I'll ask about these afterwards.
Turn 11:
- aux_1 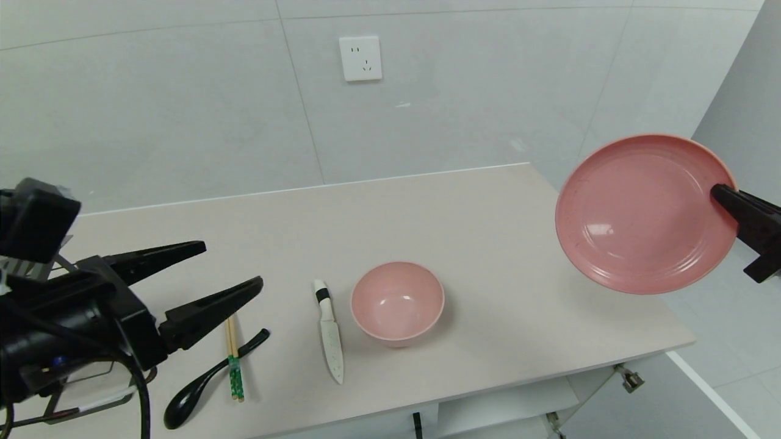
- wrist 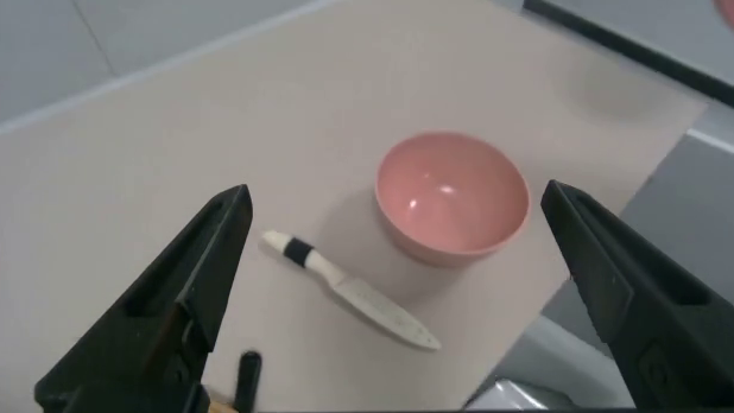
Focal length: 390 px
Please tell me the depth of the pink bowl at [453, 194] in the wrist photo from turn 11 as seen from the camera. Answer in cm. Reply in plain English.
About 44.4 centimeters.

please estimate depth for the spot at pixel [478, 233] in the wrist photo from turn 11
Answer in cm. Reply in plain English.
41.2 centimeters from the camera.

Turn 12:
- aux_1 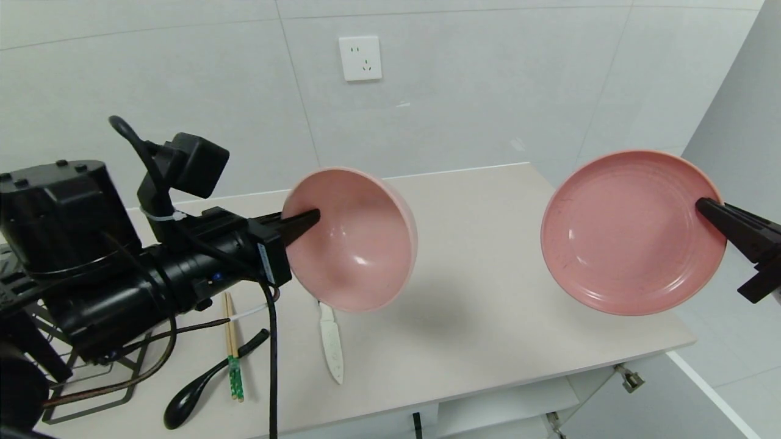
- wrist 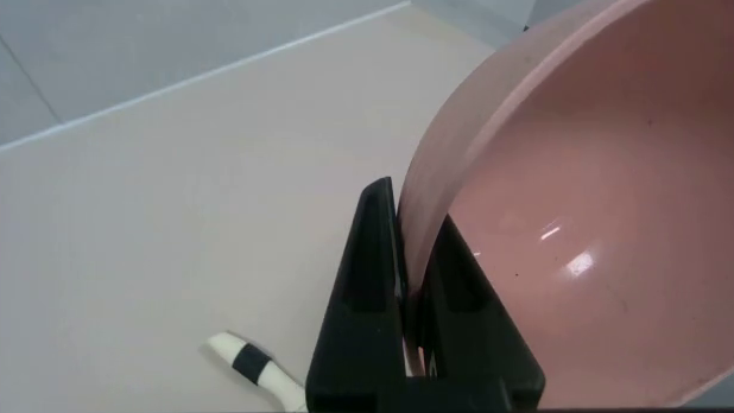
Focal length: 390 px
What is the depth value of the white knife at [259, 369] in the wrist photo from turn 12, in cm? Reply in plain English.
31.6 centimeters from the camera.

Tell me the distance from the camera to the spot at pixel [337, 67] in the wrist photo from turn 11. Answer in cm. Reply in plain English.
Looks like 62.3 centimeters.

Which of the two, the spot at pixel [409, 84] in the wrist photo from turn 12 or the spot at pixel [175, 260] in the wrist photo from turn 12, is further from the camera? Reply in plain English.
The spot at pixel [409, 84] in the wrist photo from turn 12, I'd say.

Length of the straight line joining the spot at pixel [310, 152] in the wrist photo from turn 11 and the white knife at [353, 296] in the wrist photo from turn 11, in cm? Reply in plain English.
approx 21.1 centimeters

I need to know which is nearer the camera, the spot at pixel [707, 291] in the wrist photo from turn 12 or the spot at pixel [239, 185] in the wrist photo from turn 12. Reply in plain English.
Closer: the spot at pixel [707, 291] in the wrist photo from turn 12

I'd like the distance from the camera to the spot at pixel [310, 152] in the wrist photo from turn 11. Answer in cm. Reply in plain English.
50.0 centimeters or so.

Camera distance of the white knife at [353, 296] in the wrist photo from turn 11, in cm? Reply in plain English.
It's roughly 36.9 centimeters from the lens.

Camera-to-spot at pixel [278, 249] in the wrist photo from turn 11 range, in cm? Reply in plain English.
Somewhere near 40.2 centimeters.

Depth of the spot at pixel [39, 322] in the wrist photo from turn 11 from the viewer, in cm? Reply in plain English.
I'd say 35.6 centimeters.

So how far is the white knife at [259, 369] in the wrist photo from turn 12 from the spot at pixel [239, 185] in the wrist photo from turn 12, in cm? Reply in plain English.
Roughly 22.6 centimeters in a straight line.

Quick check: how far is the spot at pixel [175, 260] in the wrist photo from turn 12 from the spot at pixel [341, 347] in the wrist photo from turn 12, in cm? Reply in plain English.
About 37.5 centimeters apart.

